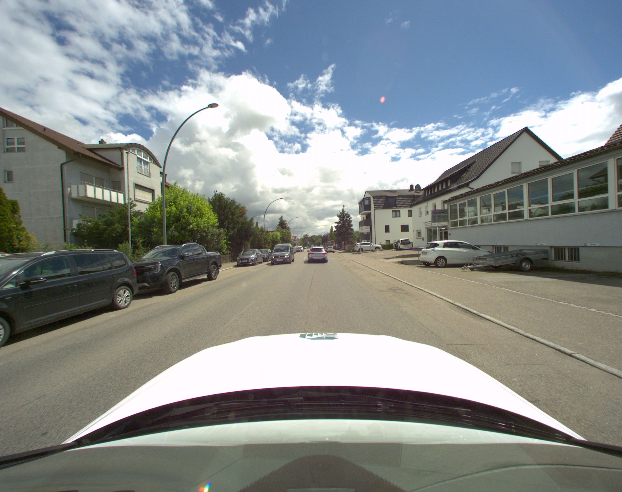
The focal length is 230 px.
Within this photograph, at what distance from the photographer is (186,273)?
30.9 ft

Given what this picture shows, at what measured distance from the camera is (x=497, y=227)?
45.5 feet

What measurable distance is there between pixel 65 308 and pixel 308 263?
15512 millimetres

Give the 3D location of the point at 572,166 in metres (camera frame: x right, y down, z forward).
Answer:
(10.75, -3.21, 9.71)

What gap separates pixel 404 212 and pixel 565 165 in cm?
3487

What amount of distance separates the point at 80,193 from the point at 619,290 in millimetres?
29440

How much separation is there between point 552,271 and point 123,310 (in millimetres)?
15361

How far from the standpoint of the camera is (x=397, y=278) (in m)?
10.2

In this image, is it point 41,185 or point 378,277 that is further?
point 41,185

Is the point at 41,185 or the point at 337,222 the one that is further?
the point at 337,222

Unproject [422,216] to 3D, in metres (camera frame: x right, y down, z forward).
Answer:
(15.97, -4.06, 34.52)

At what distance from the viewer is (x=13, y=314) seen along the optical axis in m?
4.08

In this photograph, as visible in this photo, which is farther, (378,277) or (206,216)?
(206,216)

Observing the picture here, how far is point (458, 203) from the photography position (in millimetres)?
17527

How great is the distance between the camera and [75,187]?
1844 cm

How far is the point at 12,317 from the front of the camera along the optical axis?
404 cm

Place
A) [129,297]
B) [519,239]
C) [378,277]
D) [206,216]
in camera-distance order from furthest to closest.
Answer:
[206,216]
[519,239]
[378,277]
[129,297]

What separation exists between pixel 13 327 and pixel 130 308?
7.61 feet

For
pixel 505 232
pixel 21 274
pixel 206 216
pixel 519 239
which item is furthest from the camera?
pixel 206 216

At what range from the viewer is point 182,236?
18198mm

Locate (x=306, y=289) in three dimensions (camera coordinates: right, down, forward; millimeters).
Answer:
(-320, 1545, 8151)

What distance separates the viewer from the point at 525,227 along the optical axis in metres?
12.1

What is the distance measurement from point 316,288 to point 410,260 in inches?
474
